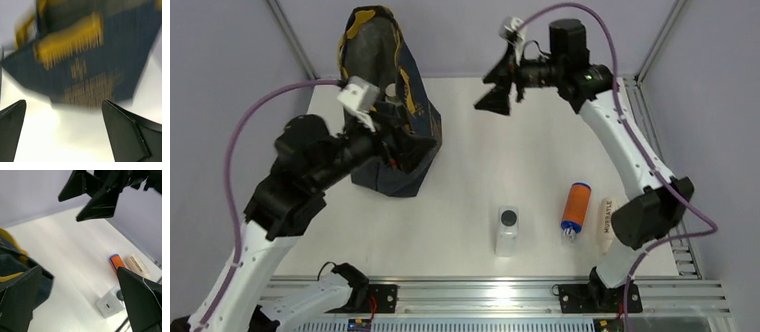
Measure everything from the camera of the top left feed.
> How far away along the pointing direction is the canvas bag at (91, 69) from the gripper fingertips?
15.3 centimeters.
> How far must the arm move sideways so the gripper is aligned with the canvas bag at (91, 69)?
Right: 6.5 centimeters.
